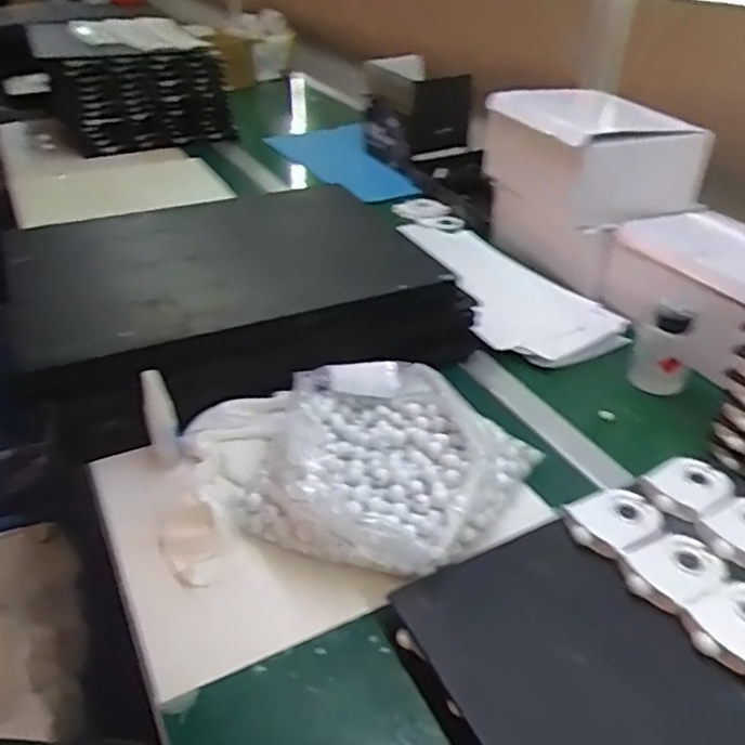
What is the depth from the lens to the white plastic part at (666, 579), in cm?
55.1
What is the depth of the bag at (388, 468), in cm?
63.5
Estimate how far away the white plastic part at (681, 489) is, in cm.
63.2
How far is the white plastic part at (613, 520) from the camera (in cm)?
59.4
